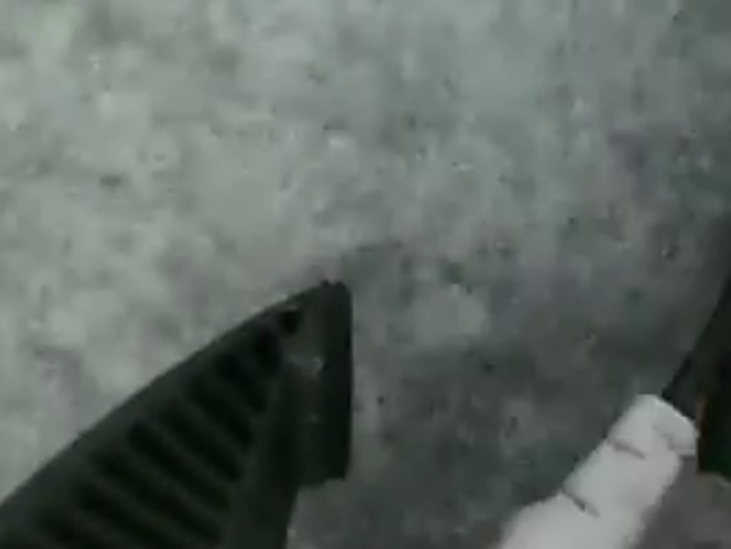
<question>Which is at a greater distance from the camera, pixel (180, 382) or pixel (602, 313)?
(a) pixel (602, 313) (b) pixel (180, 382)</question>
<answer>a</answer>
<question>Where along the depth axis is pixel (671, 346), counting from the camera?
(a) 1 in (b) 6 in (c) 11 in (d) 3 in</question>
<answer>b</answer>
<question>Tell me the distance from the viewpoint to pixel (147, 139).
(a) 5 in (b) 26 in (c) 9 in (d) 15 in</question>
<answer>a</answer>
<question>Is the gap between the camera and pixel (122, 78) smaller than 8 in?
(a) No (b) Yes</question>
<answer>b</answer>
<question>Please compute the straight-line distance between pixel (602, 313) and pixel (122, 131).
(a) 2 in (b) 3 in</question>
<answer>a</answer>
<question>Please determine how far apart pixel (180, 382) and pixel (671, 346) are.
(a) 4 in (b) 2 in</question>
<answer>b</answer>
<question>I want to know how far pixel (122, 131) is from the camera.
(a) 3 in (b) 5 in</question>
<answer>b</answer>
